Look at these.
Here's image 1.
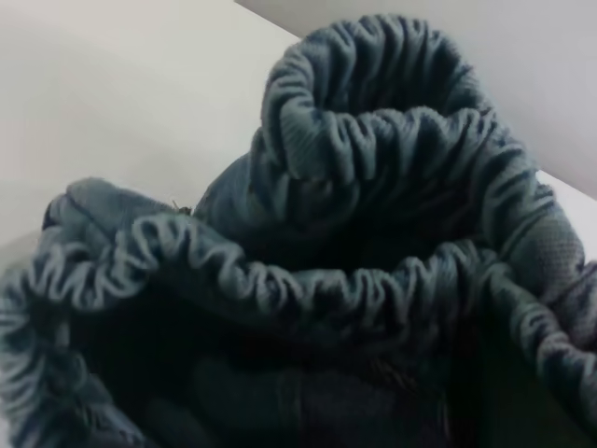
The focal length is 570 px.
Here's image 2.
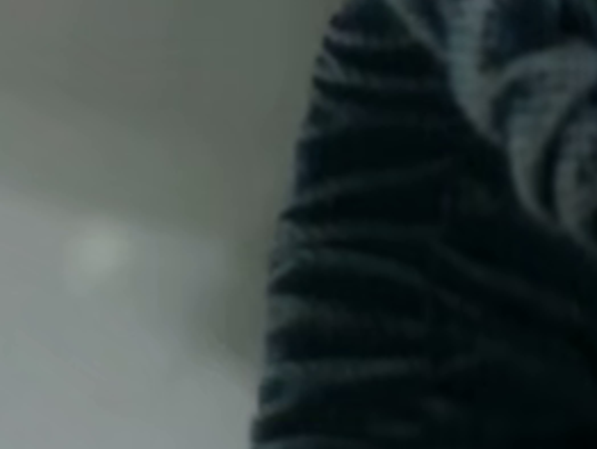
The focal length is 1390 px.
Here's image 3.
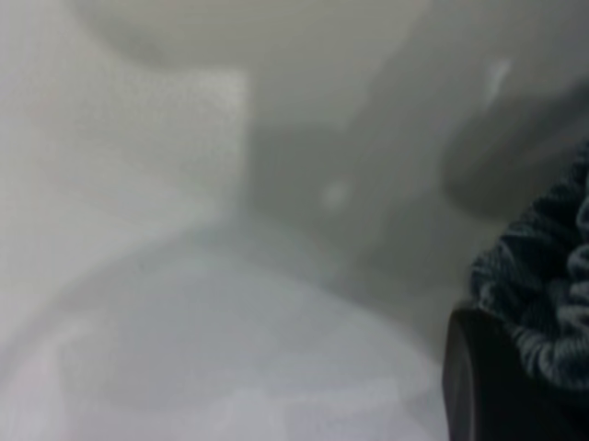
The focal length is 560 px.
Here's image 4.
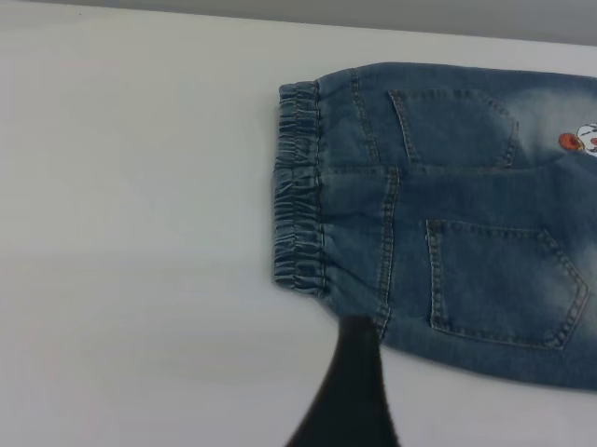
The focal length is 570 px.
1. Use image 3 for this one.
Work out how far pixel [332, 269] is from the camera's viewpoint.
0.129 metres
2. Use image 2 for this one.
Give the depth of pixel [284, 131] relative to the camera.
0.161 metres
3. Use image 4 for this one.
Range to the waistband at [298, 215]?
0.520 metres
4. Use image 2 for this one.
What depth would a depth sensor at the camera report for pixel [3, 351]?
0.157 metres
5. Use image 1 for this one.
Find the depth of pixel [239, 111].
0.437 metres
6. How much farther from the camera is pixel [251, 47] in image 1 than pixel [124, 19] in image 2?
0.316 metres
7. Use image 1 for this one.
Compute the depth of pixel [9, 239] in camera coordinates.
0.306 metres
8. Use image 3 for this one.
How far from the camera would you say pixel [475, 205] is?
0.130 metres
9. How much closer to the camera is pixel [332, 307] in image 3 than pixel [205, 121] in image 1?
0.281 metres
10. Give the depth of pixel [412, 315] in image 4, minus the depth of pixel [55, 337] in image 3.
0.351 metres
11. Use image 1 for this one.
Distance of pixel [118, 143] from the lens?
0.363 metres
